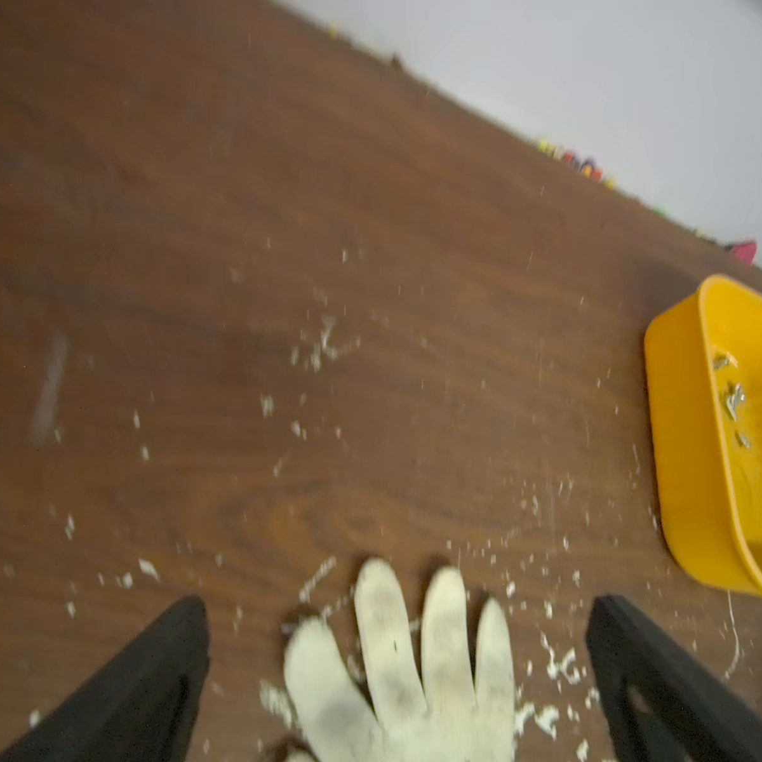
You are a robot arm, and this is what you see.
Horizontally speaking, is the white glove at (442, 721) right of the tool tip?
Yes.
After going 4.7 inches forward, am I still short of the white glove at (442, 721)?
No.
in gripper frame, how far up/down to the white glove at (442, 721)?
Down by 6.8 inches.
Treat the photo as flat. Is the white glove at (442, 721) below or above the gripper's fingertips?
Below.
